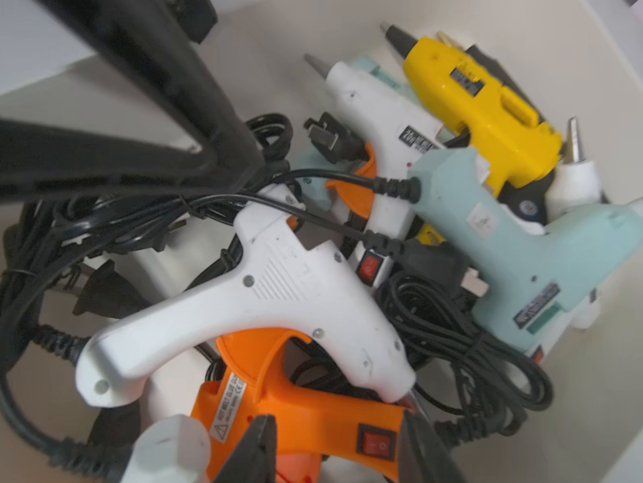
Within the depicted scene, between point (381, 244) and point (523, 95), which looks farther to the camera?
point (523, 95)

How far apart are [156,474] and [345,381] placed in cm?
7.8

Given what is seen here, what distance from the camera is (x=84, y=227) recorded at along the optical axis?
128 mm

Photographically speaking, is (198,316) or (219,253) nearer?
(198,316)

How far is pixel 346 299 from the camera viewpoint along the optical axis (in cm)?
13.4

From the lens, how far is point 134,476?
0.100 metres

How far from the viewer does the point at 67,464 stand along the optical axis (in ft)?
0.325

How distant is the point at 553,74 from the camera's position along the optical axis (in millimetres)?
214

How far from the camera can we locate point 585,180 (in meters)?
0.176

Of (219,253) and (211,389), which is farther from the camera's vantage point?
(219,253)

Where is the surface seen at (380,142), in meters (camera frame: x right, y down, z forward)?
(0.029, -0.047, 0.166)

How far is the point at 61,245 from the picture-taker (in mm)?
129

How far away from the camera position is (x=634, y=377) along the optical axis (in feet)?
0.582

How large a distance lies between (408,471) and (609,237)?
0.490ft

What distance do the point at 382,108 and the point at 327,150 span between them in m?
0.034

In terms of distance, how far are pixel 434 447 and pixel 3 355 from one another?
13.8 cm

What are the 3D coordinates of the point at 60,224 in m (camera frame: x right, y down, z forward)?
(-0.109, -0.007, 0.127)

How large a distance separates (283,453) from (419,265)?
0.300ft

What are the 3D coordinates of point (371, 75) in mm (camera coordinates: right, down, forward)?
(26, -84, 176)

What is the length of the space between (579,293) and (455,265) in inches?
2.50

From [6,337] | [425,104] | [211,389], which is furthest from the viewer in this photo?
[425,104]

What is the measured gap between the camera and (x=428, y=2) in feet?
0.779

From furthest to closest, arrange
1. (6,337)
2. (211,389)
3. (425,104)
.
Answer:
1. (425,104)
2. (211,389)
3. (6,337)
